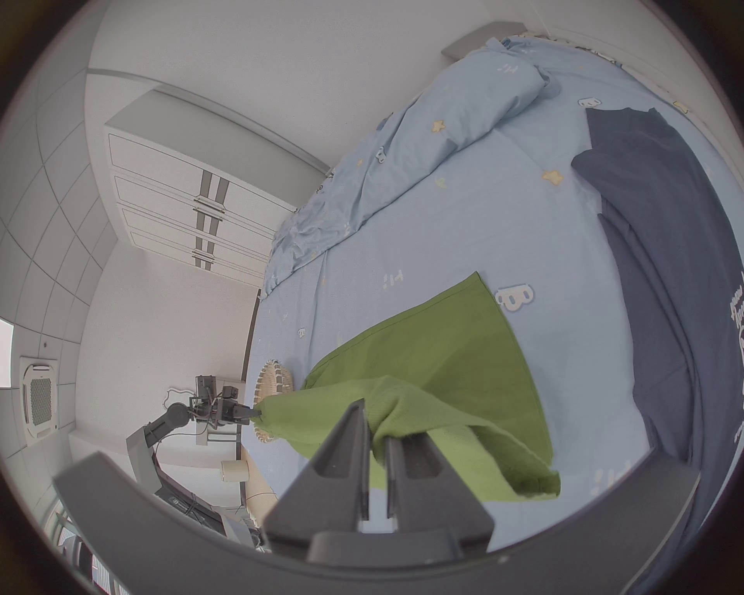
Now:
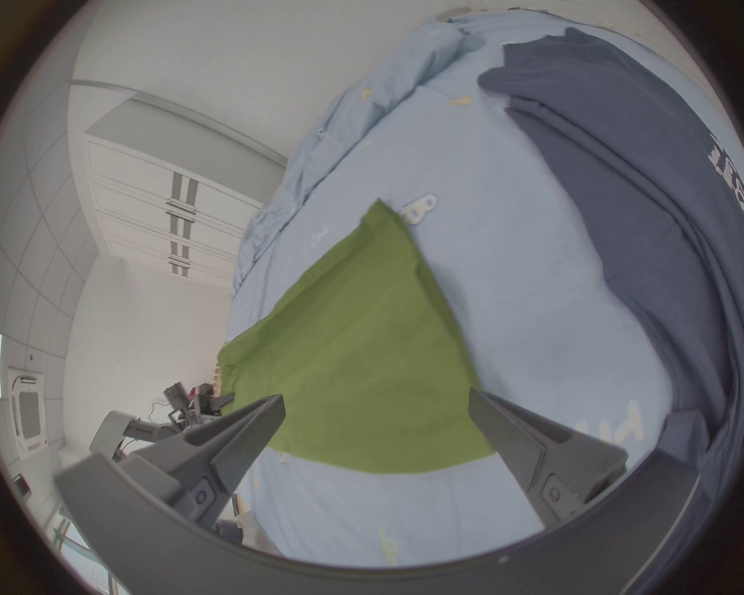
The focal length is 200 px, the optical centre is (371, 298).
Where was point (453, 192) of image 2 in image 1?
[548, 291]
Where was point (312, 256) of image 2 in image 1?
[386, 299]
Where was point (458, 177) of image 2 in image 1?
[554, 277]
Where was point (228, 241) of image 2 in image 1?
[256, 241]
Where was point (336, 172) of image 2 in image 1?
[401, 205]
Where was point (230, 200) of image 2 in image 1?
[263, 202]
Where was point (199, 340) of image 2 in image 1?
[220, 333]
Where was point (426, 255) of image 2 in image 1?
[520, 345]
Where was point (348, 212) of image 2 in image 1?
[429, 266]
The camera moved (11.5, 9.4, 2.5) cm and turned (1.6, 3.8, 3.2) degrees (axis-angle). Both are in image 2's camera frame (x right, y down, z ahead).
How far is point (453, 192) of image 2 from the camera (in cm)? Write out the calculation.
Match in image 1: (548, 291)
Lens distortion: too large to triangulate
Depth by eye: about 18.1 cm
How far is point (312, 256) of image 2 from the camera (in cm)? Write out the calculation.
Match in image 1: (386, 299)
Lens distortion: small
With the camera's turn undone = (386, 299) rotated by (-1.6, -3.8, -3.2) degrees = (373, 304)
Shift in x = 373 - 312 = 61 px
Pixels from centre = 373 - 371 = 2 px
Depth = (focal length * move right - pixels from centre * move ahead) / shift = (200 * 11.5 - 2 * 2.5) / 61 = (2300 - 5) / 61 = 2295 / 61 = 37.6 cm
